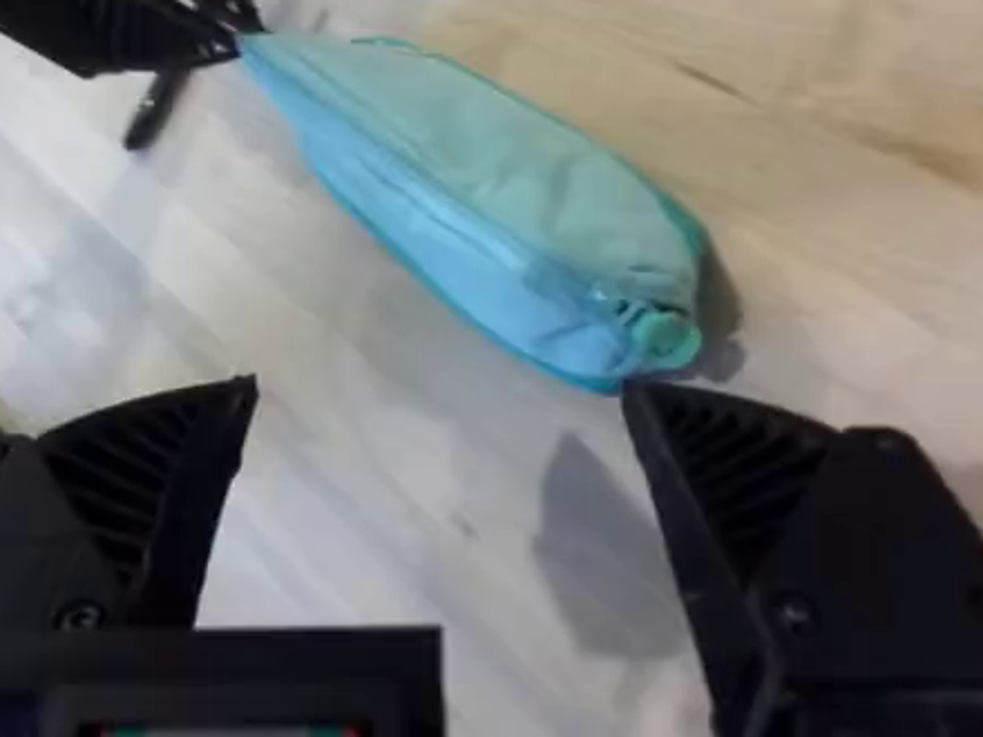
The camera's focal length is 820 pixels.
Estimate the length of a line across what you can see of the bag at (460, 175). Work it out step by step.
True span ≈ 21.0 cm
Endpoints: (271, 33), (696, 352)
Span in pixels = √((696 - 271)² + (352 - 33)²) = 531 px
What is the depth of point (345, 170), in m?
0.323
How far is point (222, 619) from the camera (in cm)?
41.5
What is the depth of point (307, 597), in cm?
39.1
